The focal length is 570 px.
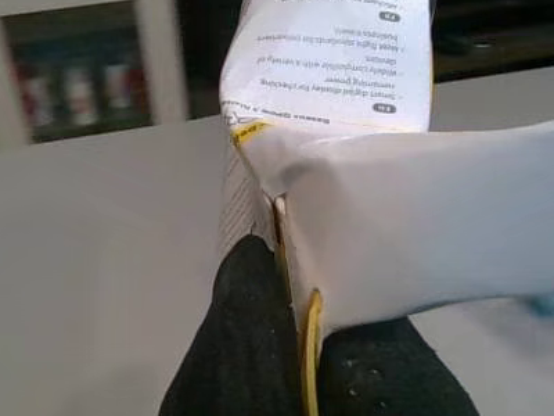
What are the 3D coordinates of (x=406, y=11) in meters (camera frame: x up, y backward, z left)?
(0.040, -0.119, -0.027)

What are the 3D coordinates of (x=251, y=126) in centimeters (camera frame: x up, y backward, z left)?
(1.4, -10.1, 0.5)

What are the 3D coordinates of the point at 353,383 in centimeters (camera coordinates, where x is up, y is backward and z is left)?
(-1.9, -6.0, -0.8)

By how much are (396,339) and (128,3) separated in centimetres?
102.1

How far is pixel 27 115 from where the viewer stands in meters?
1.014

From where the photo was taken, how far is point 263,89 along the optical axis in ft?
0.352

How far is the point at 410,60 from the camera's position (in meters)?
0.112

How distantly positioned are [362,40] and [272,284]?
62mm

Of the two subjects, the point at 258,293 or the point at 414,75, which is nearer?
the point at 258,293

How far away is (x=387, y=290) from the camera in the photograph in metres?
0.064

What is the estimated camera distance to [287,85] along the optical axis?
107 millimetres

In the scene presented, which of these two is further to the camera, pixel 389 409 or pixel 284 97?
pixel 284 97

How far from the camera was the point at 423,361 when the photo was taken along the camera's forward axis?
0.064 metres

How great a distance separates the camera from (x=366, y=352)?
6.2 centimetres

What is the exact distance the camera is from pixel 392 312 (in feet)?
0.212

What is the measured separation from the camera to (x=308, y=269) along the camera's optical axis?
69 millimetres

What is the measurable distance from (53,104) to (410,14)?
1.057 meters

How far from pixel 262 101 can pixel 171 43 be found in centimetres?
98.4

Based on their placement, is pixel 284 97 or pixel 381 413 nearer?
pixel 381 413

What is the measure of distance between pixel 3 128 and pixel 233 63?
996 mm
